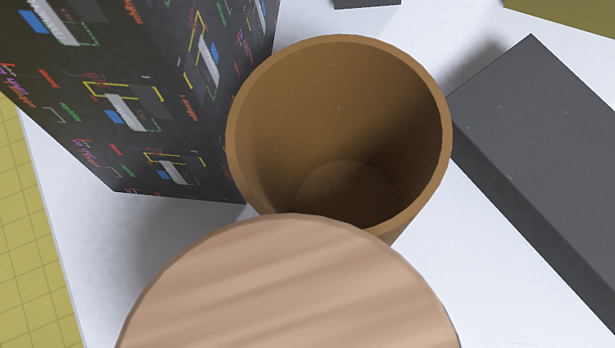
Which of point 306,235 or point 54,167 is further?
point 54,167

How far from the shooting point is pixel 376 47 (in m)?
0.21

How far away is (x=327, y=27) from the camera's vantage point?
12.37 inches

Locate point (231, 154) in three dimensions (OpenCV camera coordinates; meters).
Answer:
(-0.024, -0.006, 0.204)

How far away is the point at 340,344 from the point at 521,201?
0.14 meters

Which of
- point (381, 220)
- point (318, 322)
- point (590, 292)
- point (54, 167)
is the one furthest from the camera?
point (54, 167)

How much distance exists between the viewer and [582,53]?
11.74 inches

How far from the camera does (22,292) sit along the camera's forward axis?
1.14 metres

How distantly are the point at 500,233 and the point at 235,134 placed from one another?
5.02 inches

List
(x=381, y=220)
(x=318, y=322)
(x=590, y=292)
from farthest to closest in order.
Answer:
(x=381, y=220) → (x=590, y=292) → (x=318, y=322)

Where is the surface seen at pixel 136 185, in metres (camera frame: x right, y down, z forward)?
(-0.073, 0.005, 0.280)

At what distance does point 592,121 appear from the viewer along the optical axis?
9.97 inches

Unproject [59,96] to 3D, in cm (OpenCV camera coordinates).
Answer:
(-7.5, -2.4, 20.0)

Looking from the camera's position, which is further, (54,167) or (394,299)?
(54,167)

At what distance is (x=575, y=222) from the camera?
9.46 inches

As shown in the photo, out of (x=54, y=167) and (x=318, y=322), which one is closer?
(x=318, y=322)

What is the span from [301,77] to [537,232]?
0.11 metres

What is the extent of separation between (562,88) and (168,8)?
16.3cm

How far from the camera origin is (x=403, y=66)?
212 mm

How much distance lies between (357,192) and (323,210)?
0.053 feet

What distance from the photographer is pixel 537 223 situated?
25.0 centimetres

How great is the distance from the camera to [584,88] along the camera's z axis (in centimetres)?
25.8

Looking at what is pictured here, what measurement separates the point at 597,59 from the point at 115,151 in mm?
213
